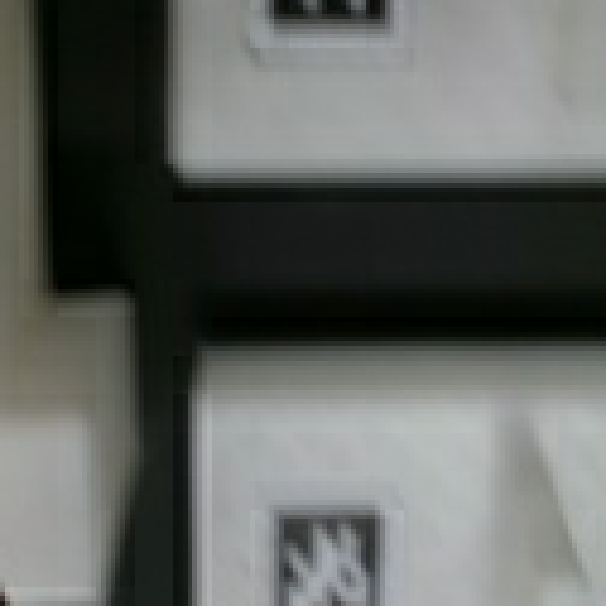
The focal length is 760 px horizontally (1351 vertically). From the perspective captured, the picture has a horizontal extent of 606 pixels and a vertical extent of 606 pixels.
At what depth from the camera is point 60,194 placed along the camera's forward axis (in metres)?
0.139

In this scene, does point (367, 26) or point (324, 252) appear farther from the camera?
point (324, 252)

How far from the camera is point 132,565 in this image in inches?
6.20

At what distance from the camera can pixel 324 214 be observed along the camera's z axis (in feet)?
0.463

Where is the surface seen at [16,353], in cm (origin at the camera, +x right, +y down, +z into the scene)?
(-4.9, 0.5, 12.9)

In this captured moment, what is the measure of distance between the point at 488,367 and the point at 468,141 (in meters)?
0.029

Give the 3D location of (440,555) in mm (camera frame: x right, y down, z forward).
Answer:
(26, 27, 144)

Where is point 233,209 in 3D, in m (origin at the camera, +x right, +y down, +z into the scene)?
(-0.013, -0.010, 0.141)

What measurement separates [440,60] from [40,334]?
0.242 ft

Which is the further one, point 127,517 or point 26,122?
point 127,517

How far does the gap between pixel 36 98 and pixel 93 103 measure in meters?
0.010

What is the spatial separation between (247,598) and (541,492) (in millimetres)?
55

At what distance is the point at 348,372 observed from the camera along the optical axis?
0.143 meters

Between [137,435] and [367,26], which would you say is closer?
[367,26]

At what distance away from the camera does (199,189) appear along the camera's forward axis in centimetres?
14.0

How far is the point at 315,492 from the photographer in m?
0.141

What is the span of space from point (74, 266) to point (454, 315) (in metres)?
0.072

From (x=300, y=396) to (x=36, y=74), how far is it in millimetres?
57

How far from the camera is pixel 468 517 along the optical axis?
142 millimetres

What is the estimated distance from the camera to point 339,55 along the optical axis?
0.123 meters

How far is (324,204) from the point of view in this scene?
14.1cm
